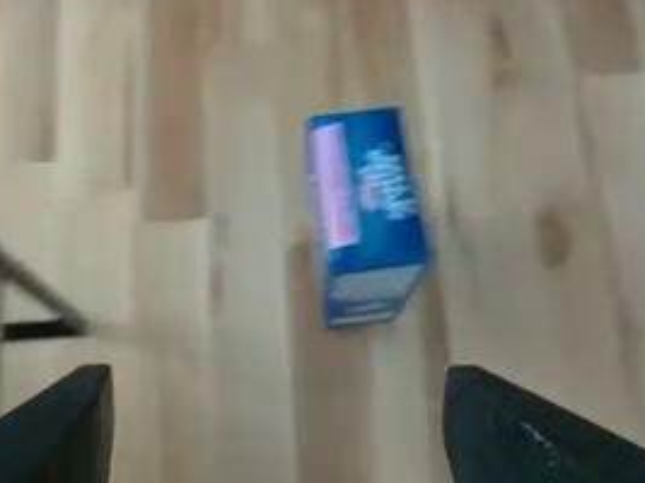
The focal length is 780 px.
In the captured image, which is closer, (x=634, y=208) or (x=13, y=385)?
(x=13, y=385)

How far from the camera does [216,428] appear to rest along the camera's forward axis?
16.66 inches

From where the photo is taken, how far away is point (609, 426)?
433mm

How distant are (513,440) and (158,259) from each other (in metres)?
0.381

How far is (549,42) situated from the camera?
50.3 cm

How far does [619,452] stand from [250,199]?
39.3cm

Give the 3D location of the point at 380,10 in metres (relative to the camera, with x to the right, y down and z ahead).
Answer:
(0.034, -0.145, 0.506)

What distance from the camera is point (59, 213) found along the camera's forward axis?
0.458 m

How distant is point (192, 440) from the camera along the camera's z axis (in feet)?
1.381

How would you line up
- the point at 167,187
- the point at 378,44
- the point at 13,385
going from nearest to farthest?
the point at 13,385 < the point at 167,187 < the point at 378,44

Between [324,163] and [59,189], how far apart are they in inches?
8.03

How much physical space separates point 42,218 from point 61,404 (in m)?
0.397

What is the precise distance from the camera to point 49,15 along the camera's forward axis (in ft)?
1.639

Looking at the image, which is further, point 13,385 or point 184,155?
point 184,155

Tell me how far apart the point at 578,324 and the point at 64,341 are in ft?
0.944

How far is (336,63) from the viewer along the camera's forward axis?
49.4 centimetres

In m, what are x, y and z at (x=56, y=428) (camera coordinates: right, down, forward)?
(-0.028, 0.020, 0.079)

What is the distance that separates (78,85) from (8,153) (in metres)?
0.062

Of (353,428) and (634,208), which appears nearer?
(353,428)

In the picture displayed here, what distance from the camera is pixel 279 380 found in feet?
1.419

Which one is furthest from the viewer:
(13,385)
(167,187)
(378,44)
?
(378,44)

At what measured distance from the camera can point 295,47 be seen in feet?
1.631

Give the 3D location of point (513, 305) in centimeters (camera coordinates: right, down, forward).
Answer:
(10.3, 3.6, 45.1)
